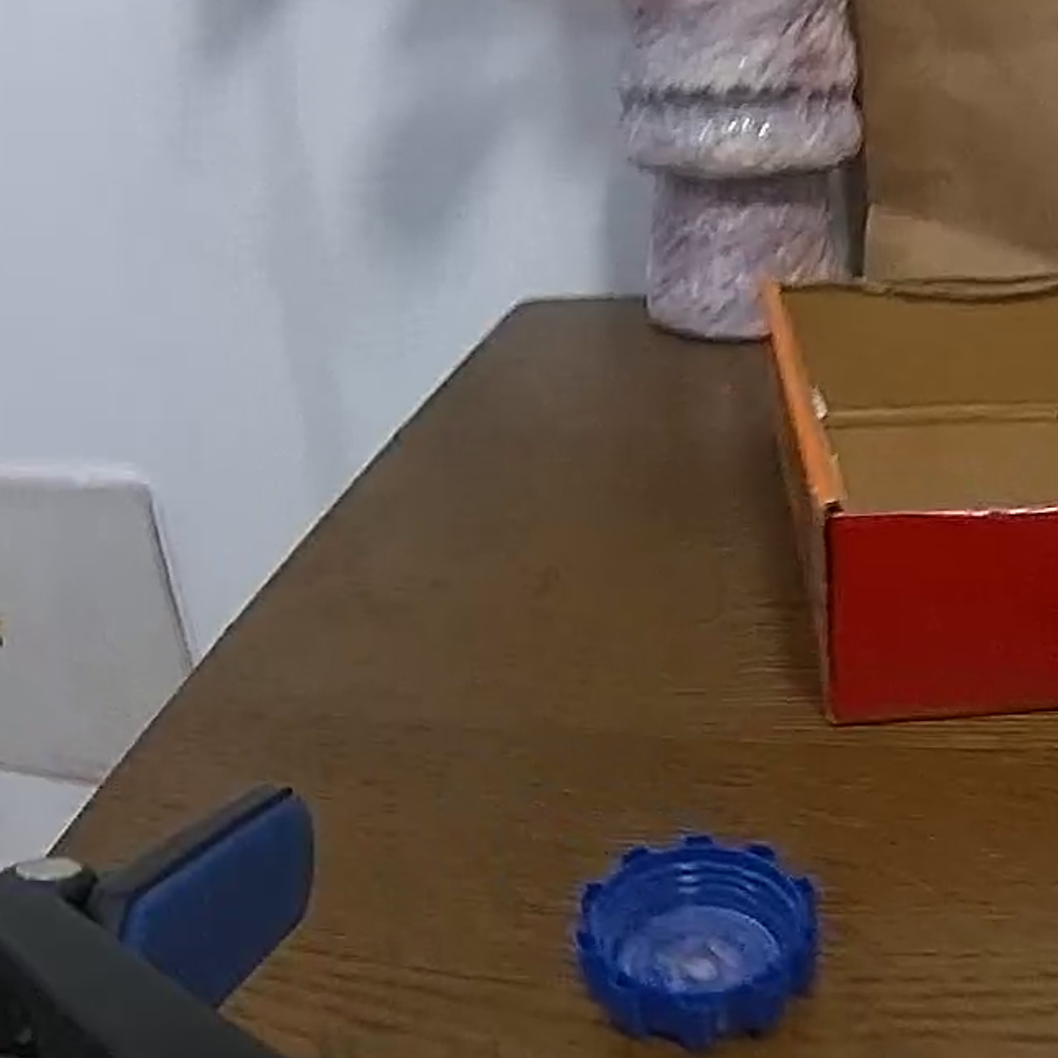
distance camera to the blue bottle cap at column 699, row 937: 27.3 centimeters
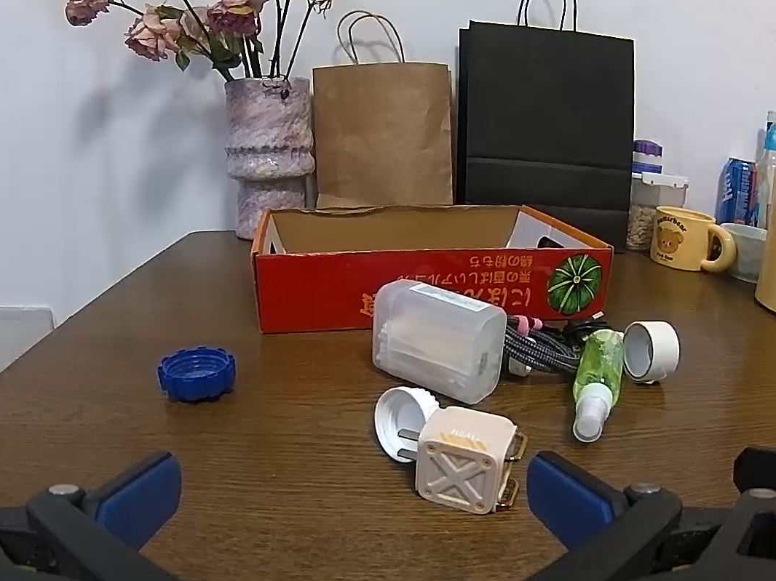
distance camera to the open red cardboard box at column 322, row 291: 46.1 centimeters
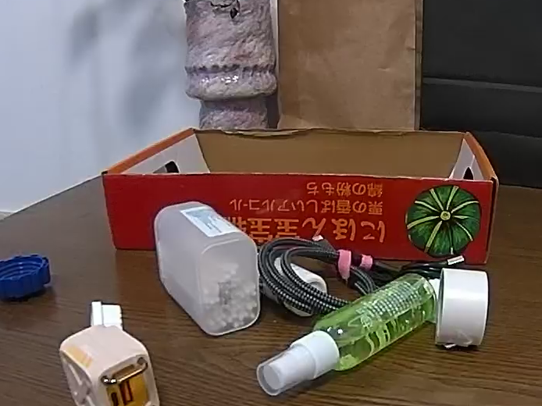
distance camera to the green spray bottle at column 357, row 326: 32.2 centimeters
